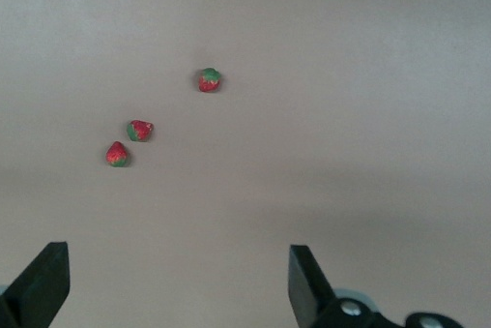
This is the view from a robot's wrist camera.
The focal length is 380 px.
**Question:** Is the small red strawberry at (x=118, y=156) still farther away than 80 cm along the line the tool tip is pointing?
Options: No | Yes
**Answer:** No

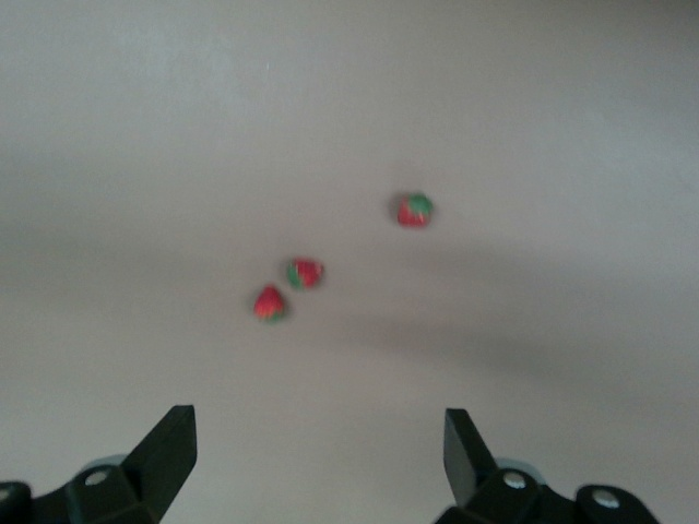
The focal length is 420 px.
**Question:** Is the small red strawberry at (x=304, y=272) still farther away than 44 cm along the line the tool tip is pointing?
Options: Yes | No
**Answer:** No

